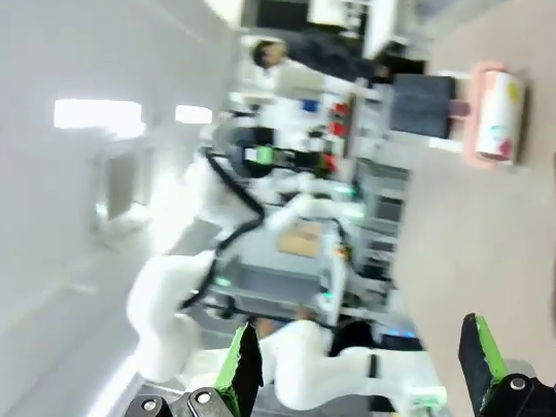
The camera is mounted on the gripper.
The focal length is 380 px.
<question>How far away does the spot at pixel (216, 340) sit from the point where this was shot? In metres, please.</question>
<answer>4.25 metres</answer>
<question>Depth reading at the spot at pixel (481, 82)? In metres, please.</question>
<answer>0.38 metres</answer>
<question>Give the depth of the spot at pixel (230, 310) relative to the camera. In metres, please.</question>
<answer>2.27 metres</answer>
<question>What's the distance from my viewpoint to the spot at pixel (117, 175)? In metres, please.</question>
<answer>2.79 metres</answer>
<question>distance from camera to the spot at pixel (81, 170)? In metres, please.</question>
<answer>2.29 metres</answer>
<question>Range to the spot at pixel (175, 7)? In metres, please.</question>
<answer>3.29 metres</answer>
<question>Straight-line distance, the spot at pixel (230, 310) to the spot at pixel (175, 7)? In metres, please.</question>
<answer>2.92 metres</answer>
